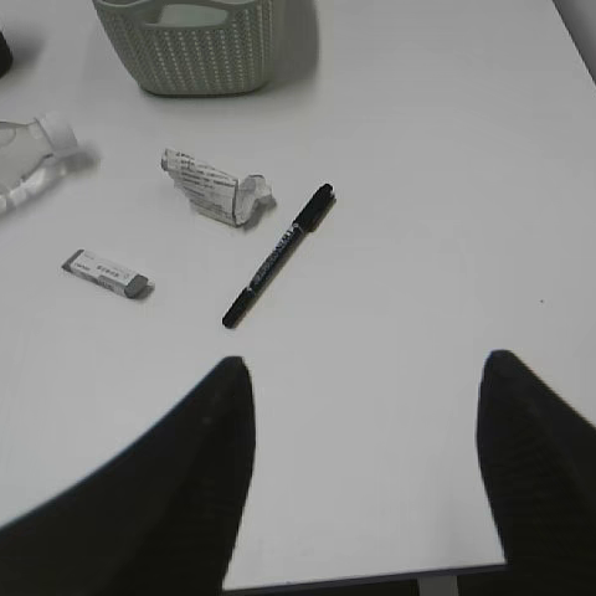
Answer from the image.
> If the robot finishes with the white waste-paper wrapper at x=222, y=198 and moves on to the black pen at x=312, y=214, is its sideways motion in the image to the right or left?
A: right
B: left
A: right
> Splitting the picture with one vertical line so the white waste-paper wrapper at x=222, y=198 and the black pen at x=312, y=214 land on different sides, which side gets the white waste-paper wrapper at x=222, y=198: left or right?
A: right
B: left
B: left
